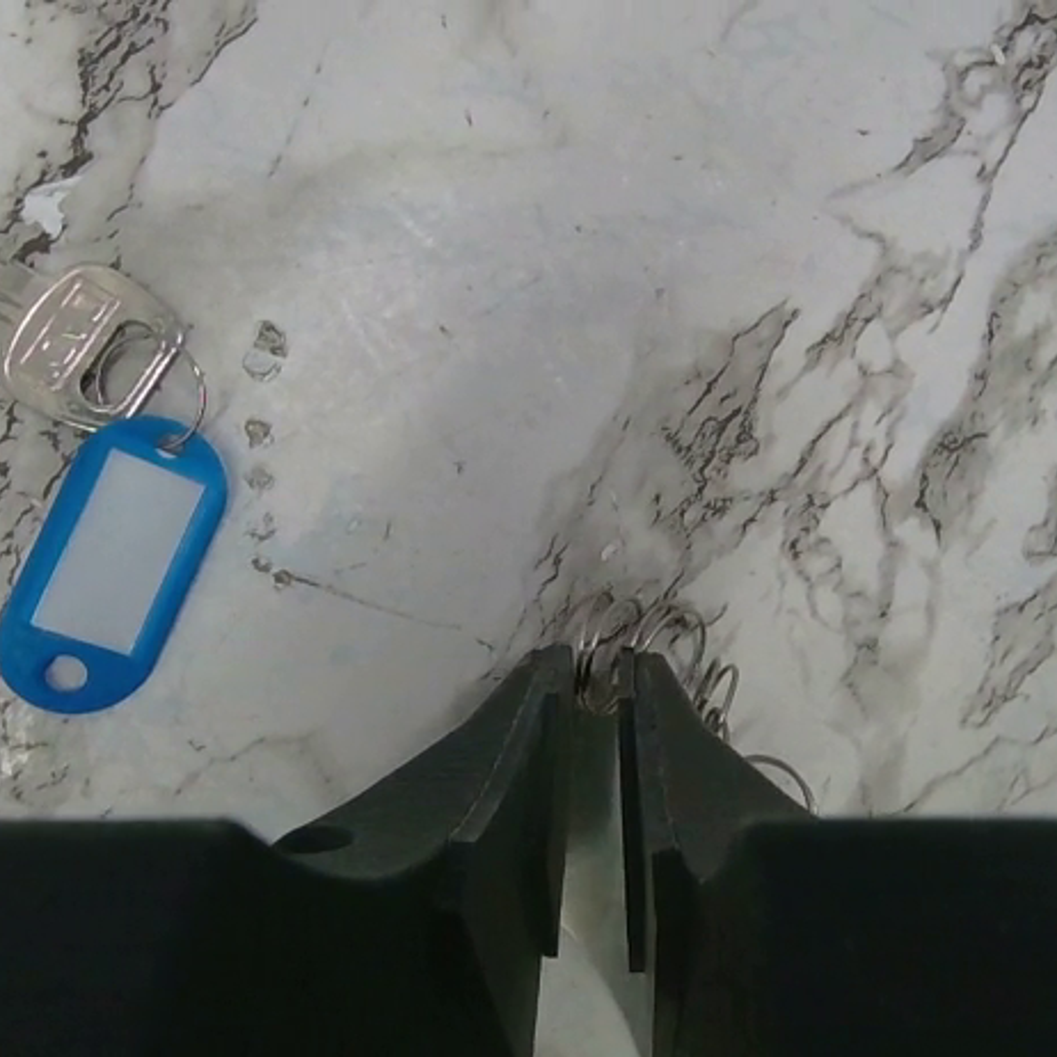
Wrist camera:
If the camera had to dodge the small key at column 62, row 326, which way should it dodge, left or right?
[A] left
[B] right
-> B
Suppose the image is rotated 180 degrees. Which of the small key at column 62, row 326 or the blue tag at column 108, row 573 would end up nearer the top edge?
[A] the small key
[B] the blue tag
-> B
